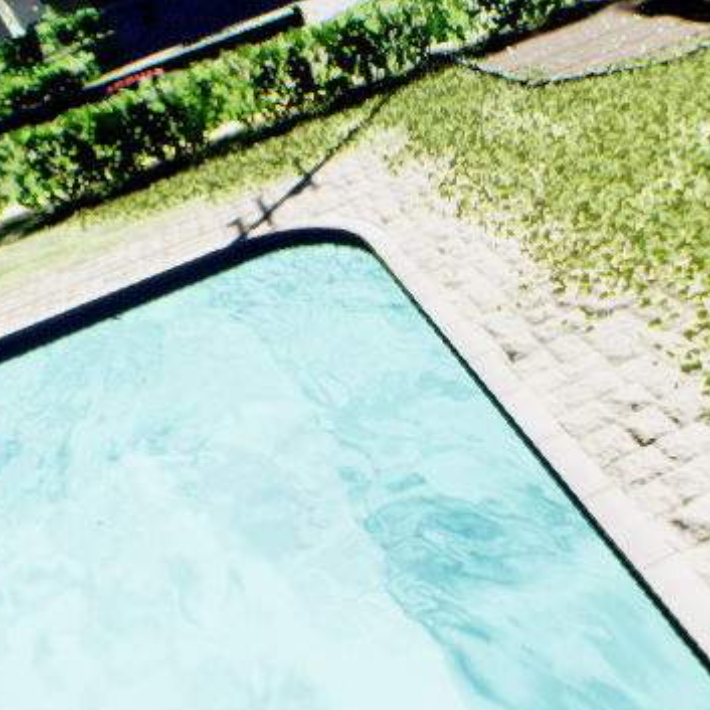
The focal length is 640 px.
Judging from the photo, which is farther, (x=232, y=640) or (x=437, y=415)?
(x=437, y=415)

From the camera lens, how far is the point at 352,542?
9229 millimetres

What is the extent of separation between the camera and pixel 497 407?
266 inches

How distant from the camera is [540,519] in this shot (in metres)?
6.94

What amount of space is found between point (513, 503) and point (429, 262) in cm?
366

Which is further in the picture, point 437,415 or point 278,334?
point 278,334

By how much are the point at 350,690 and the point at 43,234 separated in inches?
572

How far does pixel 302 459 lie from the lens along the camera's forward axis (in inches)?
455

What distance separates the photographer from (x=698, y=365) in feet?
18.8

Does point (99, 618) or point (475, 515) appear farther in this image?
point (99, 618)

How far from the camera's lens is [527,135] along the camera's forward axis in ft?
40.5

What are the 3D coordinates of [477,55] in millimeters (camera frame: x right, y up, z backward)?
(3530, 7971, -18902)

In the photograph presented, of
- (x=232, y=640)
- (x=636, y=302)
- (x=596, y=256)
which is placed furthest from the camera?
(x=232, y=640)

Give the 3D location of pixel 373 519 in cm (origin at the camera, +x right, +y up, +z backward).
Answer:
(30, -251, -948)

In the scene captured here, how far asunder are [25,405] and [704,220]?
12.0 m

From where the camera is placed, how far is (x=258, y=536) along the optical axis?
33.3 ft

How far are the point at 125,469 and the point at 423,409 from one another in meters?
6.24

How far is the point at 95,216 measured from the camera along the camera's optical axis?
57.7 feet

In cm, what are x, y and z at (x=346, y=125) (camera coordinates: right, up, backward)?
(-1, 544, -1725)

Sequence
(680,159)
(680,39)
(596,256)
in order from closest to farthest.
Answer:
(596,256), (680,159), (680,39)

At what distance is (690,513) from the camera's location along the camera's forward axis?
4448mm

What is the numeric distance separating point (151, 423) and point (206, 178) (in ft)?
21.1

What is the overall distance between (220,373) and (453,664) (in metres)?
8.48
